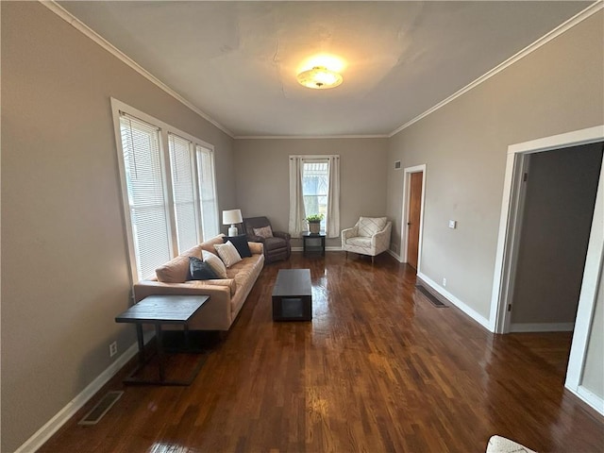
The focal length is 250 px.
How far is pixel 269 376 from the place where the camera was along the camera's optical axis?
219cm

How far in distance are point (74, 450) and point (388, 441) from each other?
1.97 meters

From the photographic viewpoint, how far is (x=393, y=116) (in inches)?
173

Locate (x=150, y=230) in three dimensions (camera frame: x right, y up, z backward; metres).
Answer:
(-1.73, -0.05, -2.85)

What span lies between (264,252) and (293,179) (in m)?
1.95

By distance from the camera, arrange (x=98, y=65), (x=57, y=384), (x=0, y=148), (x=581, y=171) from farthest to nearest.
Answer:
1. (x=581, y=171)
2. (x=98, y=65)
3. (x=57, y=384)
4. (x=0, y=148)

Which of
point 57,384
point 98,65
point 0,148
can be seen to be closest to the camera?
point 0,148

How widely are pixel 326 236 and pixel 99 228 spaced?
4916 mm

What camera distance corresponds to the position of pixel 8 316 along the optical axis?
1.43 meters

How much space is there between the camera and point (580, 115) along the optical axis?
6.17 feet

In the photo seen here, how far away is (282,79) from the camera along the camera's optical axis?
2.81 m

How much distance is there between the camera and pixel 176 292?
250 cm

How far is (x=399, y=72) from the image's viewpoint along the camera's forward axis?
2637 mm

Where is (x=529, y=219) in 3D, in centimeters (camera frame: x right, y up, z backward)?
(236, 7, -260)

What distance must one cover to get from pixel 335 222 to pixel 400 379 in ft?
14.6

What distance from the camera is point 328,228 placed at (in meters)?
6.38

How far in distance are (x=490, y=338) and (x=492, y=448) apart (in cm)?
210

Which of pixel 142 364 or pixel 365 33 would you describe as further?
pixel 142 364

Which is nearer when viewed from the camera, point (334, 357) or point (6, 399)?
point (6, 399)

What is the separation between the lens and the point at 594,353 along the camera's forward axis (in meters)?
1.86

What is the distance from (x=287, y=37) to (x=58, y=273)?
2.43m

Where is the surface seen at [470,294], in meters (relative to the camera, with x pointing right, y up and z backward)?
(2.13, -0.86, -3.16)

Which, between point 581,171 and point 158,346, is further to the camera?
point 581,171
